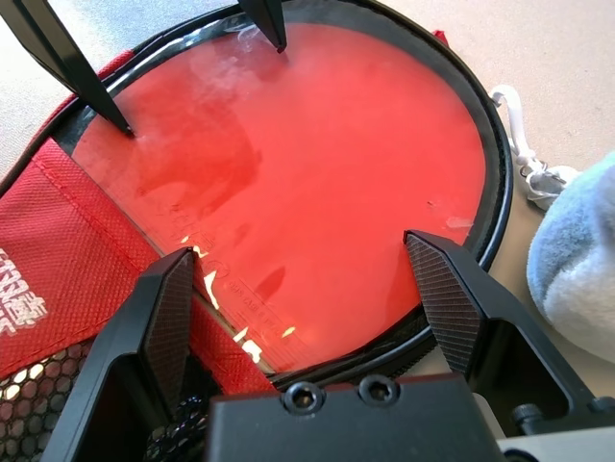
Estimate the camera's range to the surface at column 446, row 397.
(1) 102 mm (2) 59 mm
(2)
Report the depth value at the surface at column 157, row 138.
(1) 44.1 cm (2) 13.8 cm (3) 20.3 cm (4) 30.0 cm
(2)
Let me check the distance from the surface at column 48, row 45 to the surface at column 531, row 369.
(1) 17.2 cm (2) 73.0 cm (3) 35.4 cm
(1)
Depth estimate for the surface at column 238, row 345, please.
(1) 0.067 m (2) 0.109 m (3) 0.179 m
(2)
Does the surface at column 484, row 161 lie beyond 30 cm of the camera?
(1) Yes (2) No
(2)
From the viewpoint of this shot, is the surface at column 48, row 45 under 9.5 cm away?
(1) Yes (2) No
(2)
